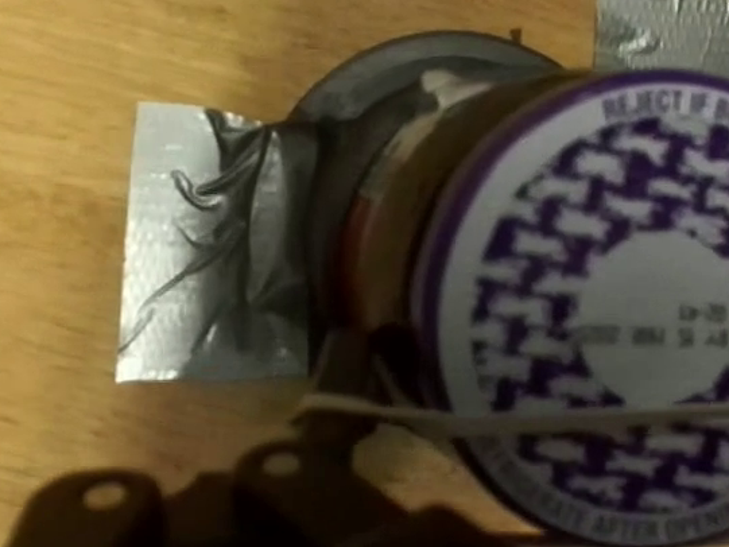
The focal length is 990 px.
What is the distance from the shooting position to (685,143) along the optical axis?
0.14 meters

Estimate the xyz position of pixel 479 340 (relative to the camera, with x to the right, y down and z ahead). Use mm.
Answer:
(16, 9, 136)

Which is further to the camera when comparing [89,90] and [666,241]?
[89,90]

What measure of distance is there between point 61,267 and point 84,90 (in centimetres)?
4.5

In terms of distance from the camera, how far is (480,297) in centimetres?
13.6

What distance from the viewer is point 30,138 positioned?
0.830 feet

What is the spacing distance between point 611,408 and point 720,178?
36mm

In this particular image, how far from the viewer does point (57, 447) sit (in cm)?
26.6

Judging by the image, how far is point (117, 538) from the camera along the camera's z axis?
0.10 metres

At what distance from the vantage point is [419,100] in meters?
0.24

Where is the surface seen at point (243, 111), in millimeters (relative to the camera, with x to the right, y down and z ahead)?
(-31, -42, 255)

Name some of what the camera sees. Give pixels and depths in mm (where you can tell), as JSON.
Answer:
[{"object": "tape", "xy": [218, 272], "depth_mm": 261}, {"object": "band", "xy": [589, 421]}]

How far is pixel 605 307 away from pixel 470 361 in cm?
2.0

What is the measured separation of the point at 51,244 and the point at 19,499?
67 millimetres

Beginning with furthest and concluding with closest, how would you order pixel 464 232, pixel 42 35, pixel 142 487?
pixel 42 35, pixel 464 232, pixel 142 487

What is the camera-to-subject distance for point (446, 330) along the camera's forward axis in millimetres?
136

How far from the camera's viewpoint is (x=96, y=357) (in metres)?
0.26

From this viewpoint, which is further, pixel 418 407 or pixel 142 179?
pixel 142 179
